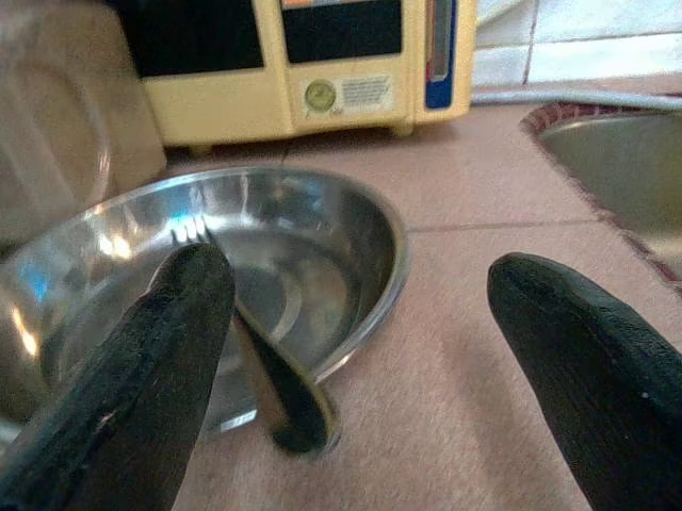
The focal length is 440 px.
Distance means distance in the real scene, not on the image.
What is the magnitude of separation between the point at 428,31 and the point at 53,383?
0.262m

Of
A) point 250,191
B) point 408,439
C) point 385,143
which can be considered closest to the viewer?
point 408,439

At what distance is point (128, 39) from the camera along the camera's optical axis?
0.855 feet

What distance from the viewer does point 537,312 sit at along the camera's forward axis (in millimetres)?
82

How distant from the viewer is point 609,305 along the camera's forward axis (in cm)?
7.2

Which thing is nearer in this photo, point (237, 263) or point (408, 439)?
point (408, 439)

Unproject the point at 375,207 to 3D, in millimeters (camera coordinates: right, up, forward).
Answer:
(13, 19, 183)

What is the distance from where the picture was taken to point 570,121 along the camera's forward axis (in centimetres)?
36.1

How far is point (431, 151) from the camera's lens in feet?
1.005

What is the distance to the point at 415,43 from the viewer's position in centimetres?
26.3

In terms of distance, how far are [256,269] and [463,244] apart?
0.102m

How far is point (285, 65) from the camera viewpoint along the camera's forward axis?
0.266 meters

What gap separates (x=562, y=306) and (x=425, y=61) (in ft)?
0.765

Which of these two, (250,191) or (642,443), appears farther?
(250,191)

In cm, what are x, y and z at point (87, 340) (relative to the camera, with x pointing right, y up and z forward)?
(-10.3, -3.5, 16.9)

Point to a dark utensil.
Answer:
[279,390]

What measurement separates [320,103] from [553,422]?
0.806ft

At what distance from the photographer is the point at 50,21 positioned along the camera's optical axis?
191 mm
